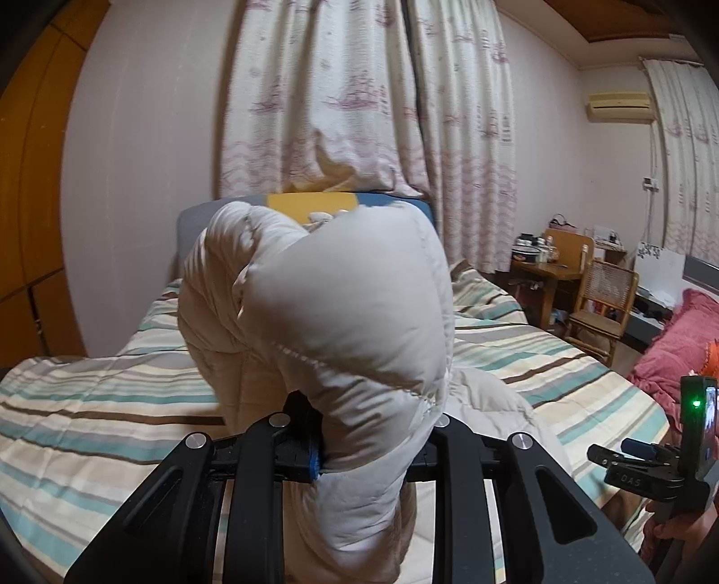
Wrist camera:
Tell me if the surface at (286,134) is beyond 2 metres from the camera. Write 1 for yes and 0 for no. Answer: 0
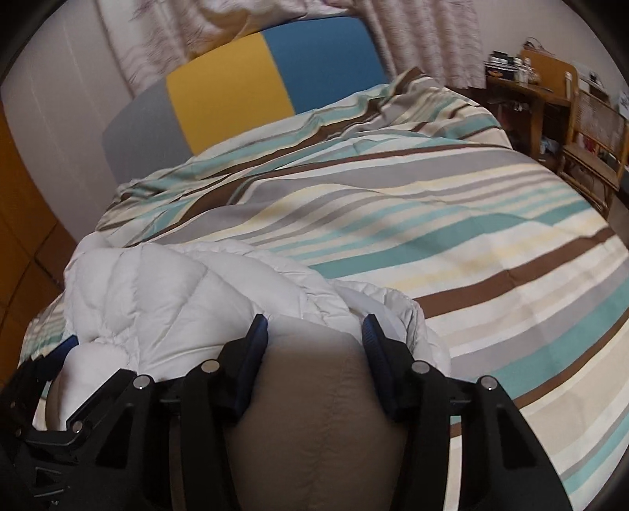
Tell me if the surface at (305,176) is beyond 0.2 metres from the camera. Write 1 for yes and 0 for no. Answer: 1
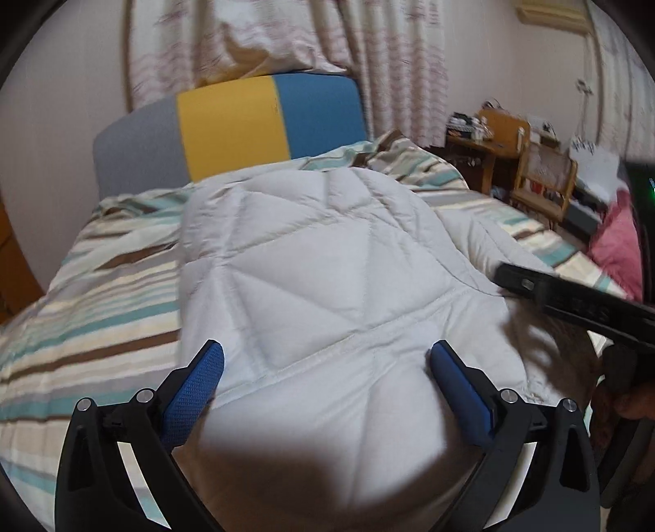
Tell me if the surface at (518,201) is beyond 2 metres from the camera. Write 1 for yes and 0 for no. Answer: 0
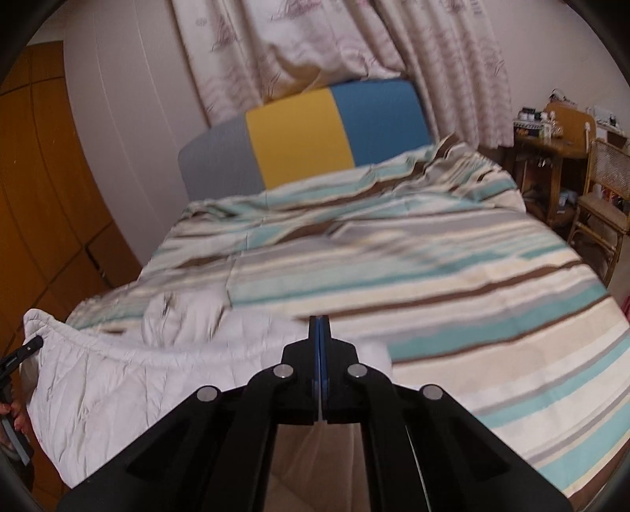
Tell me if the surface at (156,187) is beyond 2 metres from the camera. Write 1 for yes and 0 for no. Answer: 0
